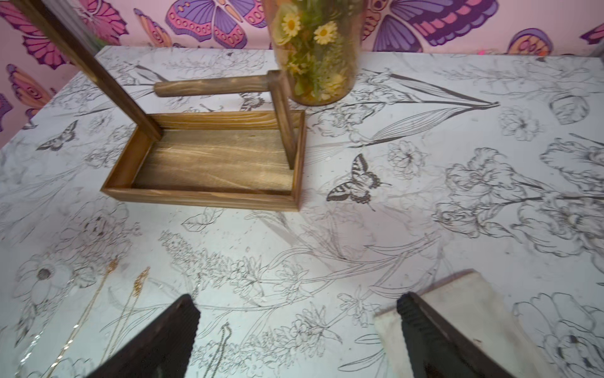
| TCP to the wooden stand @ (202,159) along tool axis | 283 mm |
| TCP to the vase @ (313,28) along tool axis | 275 mm |
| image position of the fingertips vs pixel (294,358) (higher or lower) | higher |
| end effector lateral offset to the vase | right: 20 mm |
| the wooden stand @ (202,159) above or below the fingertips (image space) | above |
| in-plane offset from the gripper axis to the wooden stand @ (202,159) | left: 166 mm, then down: 39 mm |
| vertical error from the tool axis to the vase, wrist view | up: 136 mm |
